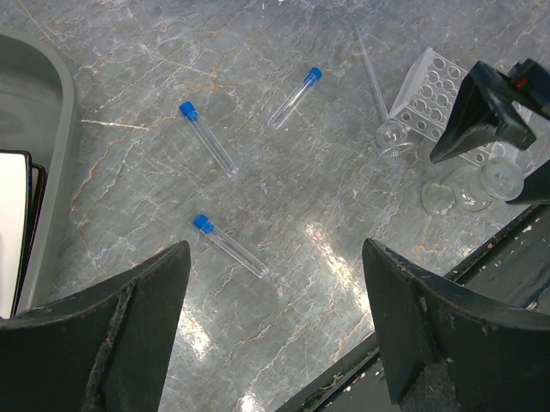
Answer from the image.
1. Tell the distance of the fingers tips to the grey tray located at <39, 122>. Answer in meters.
0.297 meters.
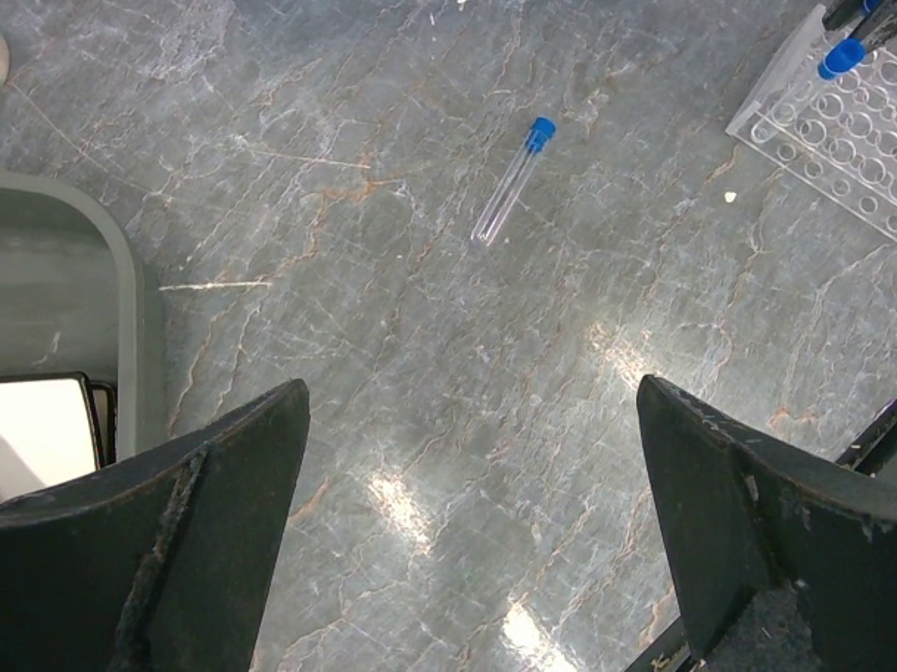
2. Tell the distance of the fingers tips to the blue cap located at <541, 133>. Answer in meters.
0.227 meters.
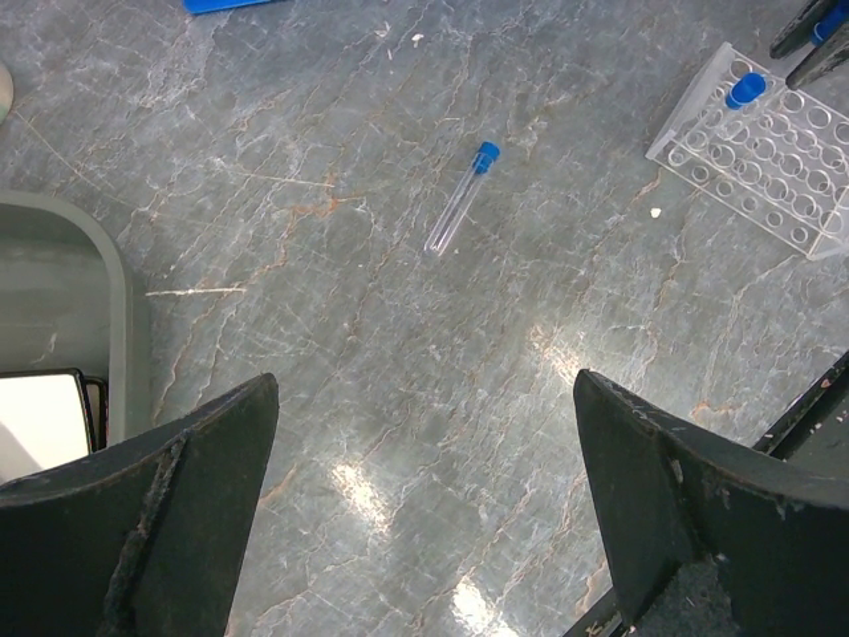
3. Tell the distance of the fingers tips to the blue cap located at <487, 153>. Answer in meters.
0.231 meters.
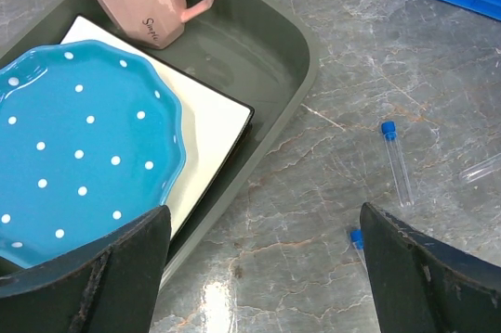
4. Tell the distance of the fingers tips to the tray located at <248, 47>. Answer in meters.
0.292 meters.
